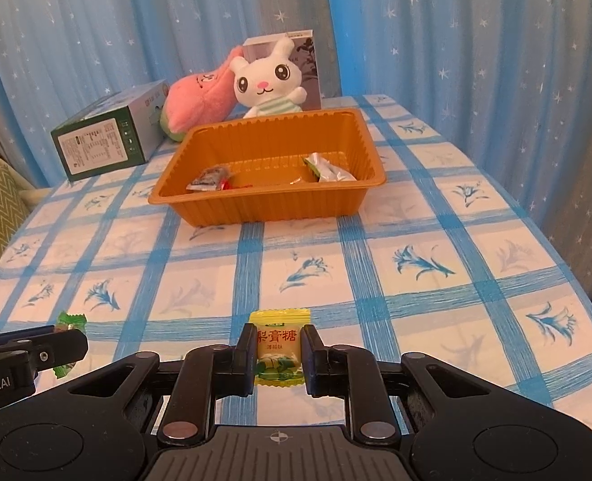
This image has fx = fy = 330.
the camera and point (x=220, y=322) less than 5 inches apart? nope
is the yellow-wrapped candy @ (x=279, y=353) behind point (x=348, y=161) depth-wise nope
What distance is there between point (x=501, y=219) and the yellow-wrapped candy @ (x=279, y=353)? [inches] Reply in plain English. They're about 14.3 inches apart.
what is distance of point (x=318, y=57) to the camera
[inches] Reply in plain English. It's 29.3 inches away.
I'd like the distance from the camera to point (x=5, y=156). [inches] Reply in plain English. Looks like 41.8 inches.
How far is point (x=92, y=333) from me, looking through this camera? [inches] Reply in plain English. 11.8 inches, roughly.
